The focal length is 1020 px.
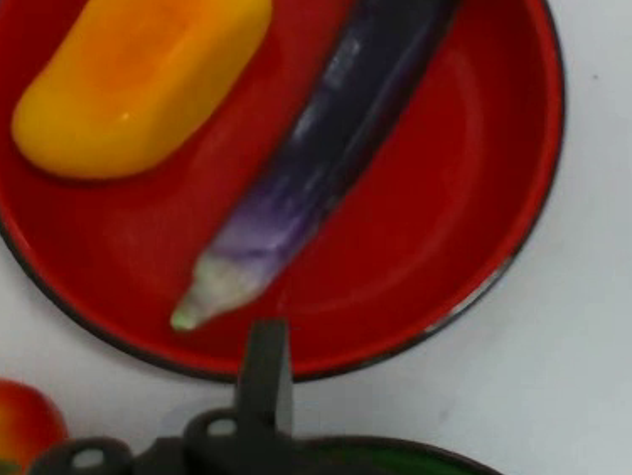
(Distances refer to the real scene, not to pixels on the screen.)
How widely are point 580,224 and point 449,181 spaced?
5.7 cm

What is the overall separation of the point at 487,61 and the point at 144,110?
14.6cm

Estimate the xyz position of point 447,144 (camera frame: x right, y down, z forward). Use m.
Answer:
(0.055, -0.039, 0.425)

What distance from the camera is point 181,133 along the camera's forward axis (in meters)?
0.409

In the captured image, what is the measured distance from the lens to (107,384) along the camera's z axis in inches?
15.87

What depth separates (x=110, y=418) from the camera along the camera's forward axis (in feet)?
1.310

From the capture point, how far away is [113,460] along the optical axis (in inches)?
5.11

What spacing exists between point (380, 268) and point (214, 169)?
0.265 ft

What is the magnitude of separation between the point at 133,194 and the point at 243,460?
305 millimetres

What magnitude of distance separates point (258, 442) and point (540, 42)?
0.302m

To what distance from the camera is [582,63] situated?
43.6cm

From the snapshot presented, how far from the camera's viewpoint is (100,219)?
0.419 m

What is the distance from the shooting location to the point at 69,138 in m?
0.393

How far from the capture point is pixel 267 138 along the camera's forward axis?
428mm

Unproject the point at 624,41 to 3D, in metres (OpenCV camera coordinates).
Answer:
(0.134, -0.085, 0.439)

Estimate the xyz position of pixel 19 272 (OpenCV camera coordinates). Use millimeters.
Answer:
(-119, 14, 417)

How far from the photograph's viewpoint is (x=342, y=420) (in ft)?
1.300

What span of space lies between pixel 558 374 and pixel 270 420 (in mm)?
279
